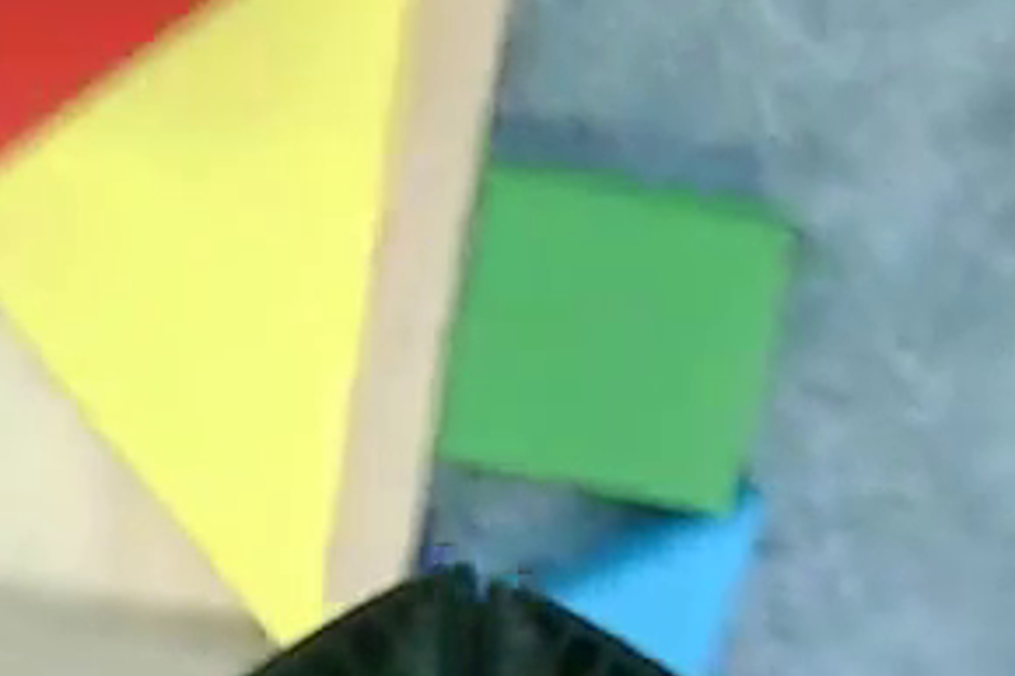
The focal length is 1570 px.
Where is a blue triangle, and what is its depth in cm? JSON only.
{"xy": [659, 586], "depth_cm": 18.7}
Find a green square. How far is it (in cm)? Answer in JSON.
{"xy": [621, 302], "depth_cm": 17.7}
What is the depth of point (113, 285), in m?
0.18
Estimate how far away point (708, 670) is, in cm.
20.0
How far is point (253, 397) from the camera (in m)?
0.18
